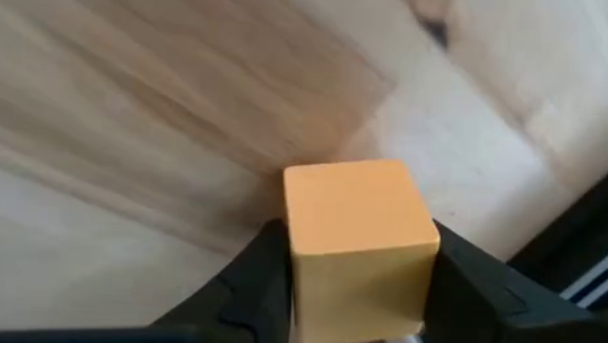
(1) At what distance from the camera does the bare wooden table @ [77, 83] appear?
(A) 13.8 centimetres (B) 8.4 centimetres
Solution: (B)
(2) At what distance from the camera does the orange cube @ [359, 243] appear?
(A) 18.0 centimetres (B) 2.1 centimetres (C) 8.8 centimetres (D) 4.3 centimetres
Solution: (C)
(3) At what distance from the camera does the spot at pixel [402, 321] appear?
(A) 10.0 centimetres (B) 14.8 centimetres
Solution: (A)
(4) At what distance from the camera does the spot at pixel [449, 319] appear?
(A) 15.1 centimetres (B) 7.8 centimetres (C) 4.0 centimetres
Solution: (B)
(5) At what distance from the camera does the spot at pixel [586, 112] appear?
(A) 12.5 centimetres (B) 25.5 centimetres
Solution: (A)
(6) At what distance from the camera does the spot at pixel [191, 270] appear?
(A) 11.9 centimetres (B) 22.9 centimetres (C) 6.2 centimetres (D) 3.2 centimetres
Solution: (A)
